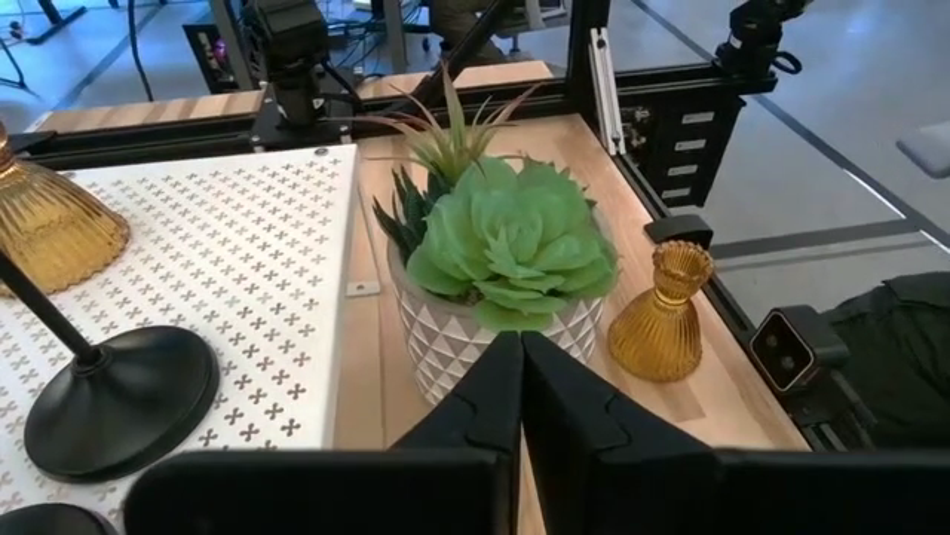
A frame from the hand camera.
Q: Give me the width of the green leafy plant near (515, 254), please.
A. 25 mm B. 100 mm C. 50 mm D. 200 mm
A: B
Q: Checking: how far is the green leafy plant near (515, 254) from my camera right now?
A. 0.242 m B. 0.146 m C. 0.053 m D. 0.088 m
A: A
